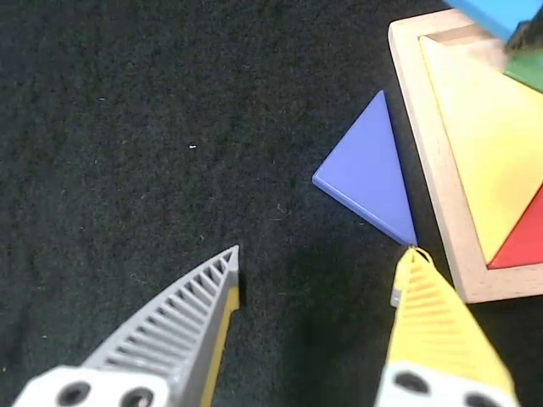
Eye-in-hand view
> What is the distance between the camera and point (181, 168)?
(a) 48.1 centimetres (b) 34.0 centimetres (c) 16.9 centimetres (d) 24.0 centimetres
c
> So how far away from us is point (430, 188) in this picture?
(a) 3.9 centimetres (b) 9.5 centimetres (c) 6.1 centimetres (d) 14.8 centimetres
d
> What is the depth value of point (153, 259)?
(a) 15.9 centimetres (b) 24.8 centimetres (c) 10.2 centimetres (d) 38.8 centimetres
a
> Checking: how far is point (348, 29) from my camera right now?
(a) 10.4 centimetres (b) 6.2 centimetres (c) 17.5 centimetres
c
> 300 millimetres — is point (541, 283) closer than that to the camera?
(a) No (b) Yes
b
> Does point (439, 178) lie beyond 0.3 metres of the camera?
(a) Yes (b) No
b
